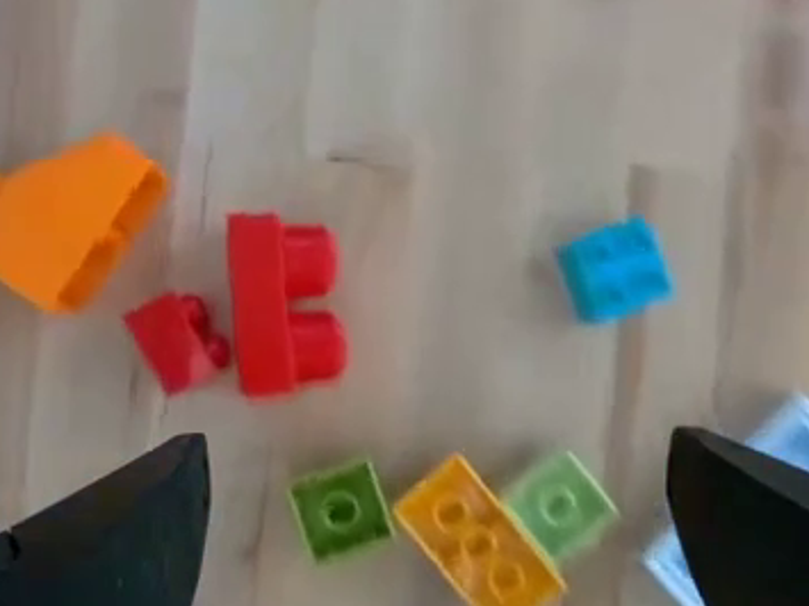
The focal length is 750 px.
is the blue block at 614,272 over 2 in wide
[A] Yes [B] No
[B]
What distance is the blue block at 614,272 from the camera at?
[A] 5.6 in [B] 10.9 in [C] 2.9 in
[B]
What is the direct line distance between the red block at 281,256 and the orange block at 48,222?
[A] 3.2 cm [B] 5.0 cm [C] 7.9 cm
[C]
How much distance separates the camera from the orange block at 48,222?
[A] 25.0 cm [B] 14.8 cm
[A]
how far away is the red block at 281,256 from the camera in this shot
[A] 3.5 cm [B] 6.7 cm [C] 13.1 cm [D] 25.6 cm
[D]
